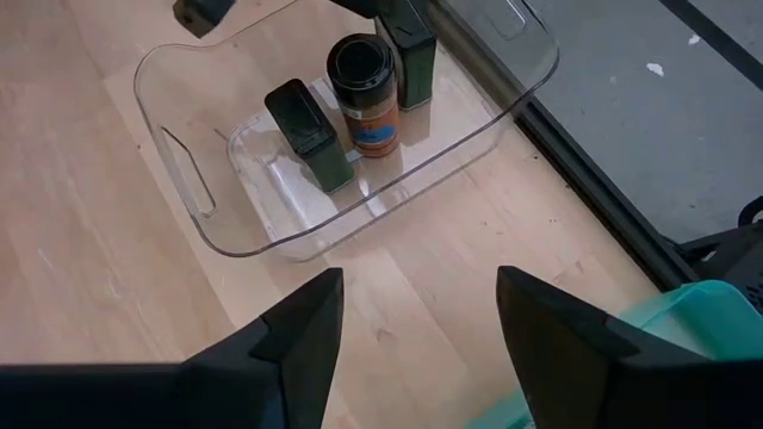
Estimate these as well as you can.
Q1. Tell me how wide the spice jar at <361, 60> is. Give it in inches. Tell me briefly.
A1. About 1.6 in across.

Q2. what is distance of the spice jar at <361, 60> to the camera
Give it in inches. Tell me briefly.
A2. Somewhere near 9.7 in.

